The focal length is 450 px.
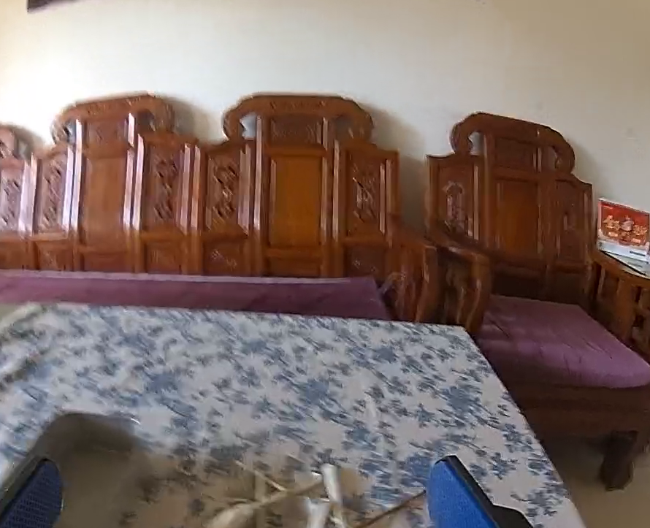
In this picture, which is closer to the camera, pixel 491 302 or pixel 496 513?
pixel 496 513

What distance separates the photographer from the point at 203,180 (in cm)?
152.9

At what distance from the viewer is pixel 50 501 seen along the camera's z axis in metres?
0.09

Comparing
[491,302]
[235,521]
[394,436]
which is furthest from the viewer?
[491,302]

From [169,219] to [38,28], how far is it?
3.510 ft

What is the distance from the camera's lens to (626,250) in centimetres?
152.8

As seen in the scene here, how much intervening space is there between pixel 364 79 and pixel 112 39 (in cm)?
96.5

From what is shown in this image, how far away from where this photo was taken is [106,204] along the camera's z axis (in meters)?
1.52

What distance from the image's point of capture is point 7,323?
77.9 cm

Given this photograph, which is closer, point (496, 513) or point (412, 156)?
point (496, 513)

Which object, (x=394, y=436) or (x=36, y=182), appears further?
(x=36, y=182)

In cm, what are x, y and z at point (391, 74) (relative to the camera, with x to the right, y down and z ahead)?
(25.9, -69.2, 152.9)

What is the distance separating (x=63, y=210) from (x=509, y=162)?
5.524 feet

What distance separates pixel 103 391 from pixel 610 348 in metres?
1.30

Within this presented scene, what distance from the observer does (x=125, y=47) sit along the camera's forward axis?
1480mm

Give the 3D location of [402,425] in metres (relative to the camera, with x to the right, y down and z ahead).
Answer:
(0.111, 0.214, 0.578)

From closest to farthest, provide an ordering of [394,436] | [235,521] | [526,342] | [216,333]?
[235,521] < [394,436] < [216,333] < [526,342]

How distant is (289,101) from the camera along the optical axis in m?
1.51

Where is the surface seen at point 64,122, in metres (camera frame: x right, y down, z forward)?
(-0.983, -0.602, 1.499)

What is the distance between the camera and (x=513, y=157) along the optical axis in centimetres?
154.1

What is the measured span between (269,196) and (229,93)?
1.379 feet

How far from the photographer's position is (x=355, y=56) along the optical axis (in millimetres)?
1515

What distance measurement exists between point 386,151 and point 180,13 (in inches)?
36.38
